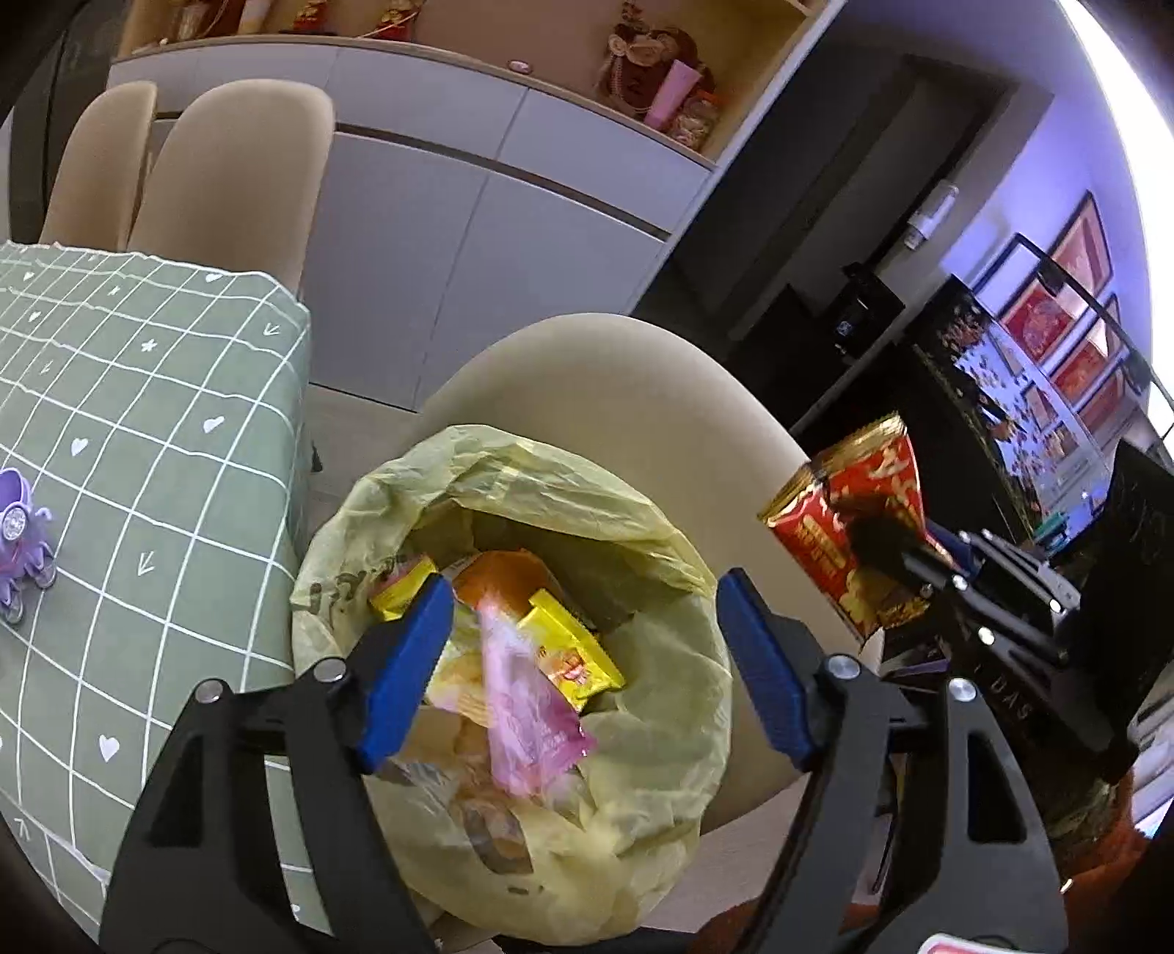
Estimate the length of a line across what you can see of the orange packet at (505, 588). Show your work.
Actual size ≈ 4.6 cm
Edges: (484, 552), (522, 617)
Size in the image = √((522 - 484)² + (617 - 552)²) = 75 px
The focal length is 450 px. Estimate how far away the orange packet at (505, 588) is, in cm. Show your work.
Distance = focal length · actual size / size in the image = 450 · 4.6 / 75 = 27.6 cm
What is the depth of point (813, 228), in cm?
213.3
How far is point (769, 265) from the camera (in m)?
2.39
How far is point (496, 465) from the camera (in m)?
0.24
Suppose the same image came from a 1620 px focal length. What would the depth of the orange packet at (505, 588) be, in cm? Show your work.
Distance = focal length · actual size / size in the image = 1620 · 4.6 / 75 = 99.4 cm
